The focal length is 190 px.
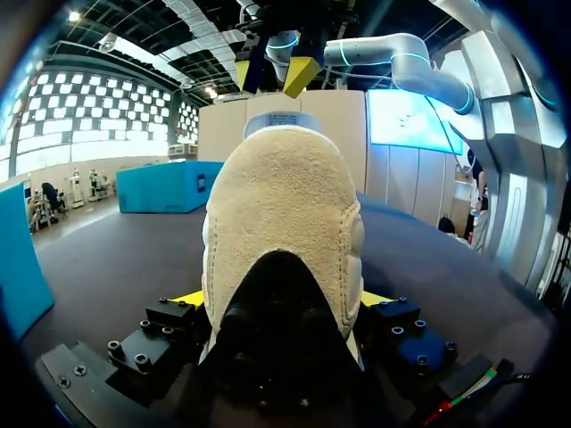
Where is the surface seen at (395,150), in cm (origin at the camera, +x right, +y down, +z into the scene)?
(143.6, -87.7, 201.2)

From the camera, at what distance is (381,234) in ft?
1.08

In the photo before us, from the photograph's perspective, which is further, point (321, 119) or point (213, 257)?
point (321, 119)

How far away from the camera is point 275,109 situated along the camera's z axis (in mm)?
2149

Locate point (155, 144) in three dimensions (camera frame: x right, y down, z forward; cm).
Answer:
(-469.3, -268.3, 534.1)

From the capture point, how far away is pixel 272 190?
81 mm

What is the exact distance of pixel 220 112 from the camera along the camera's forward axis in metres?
2.34

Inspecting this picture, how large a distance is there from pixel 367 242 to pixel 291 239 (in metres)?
0.26

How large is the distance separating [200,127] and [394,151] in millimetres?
2797

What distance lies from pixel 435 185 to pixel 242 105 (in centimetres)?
296.1

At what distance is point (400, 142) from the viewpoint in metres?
1.55

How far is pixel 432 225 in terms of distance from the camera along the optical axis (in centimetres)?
218.2

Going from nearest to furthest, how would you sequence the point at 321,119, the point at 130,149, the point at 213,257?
the point at 213,257
the point at 321,119
the point at 130,149

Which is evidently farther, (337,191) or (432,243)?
(432,243)

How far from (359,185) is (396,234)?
1986 mm

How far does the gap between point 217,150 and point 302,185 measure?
2.80 m

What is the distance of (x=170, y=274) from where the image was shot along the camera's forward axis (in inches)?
7.48

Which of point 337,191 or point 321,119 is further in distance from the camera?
point 321,119

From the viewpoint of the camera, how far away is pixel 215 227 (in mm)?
83

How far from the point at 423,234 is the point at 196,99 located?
844.8 centimetres

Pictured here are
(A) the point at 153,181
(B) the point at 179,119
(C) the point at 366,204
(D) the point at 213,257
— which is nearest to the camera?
(D) the point at 213,257

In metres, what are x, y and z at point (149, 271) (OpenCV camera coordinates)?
(-0.170, 0.067, 0.187)

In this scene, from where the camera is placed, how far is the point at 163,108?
206.60 inches
